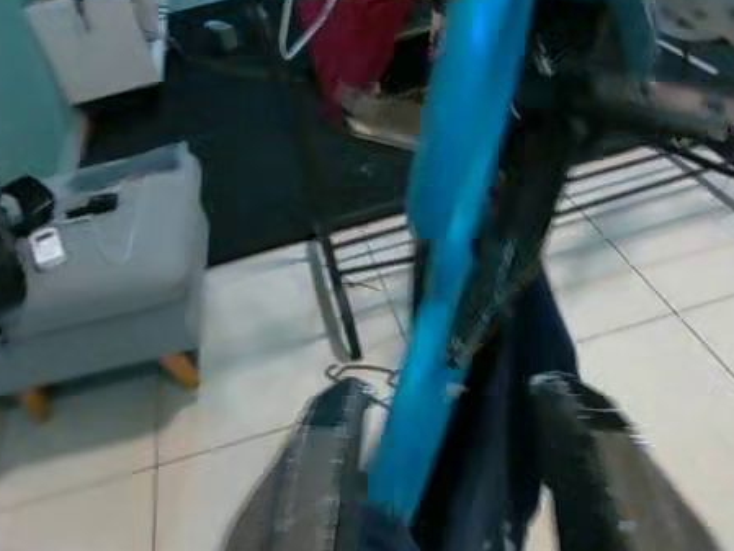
Q1. Depth ordering question: point (340, 448) in front of point (159, 479) relative to the camera?
1. Yes 2. No
A1. 1. Yes

Q2. If I'm looking through this camera, how far away is point (675, 501)?
1. 7 cm 2. 15 cm 3. 4 cm 4. 29 cm
A2. 1. 7 cm

Q3. Along the viewing direction, how far away is point (268, 488)?
1. 8 cm 2. 4 cm
A3. 1. 8 cm

Q4. Checking: how far is point (661, 324) from my camera right now?
1. 274 cm 2. 64 cm 3. 31 cm 4. 133 cm
A4. 4. 133 cm

Q5. Point (311, 481) is how far from the camera?
1. 8 cm 2. 13 cm 3. 4 cm 4. 3 cm
A5. 1. 8 cm

Q6. How far from the camera would you say point (340, 345) is?
1. 144 cm 2. 95 cm 3. 218 cm
A6. 1. 144 cm

Q7. Q: distance between point (661, 324) and point (340, 345)?
1. 136 cm 2. 67 cm
A7. 2. 67 cm

Q8. What distance is there between point (675, 501) and point (311, 481)?
1. 1 cm 2. 2 cm 3. 4 cm
A8. 3. 4 cm

